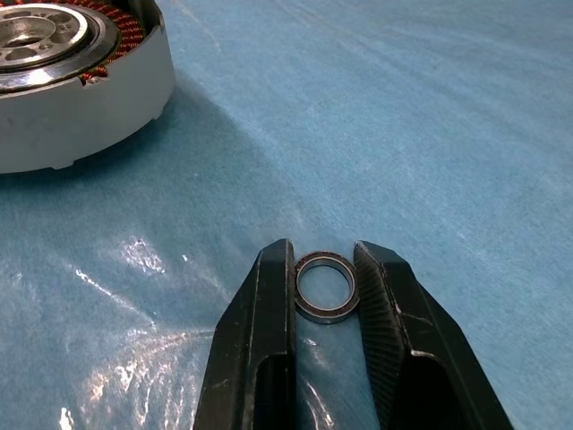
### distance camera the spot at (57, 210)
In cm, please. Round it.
It's 11 centimetres away.

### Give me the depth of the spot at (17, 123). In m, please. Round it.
Looks like 0.10 metres.

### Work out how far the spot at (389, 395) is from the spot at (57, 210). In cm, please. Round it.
My estimate is 11 centimetres.

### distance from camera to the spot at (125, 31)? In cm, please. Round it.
Its depth is about 13 centimetres.

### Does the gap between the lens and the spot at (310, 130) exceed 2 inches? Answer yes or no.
yes

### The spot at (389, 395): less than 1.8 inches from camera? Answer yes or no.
no

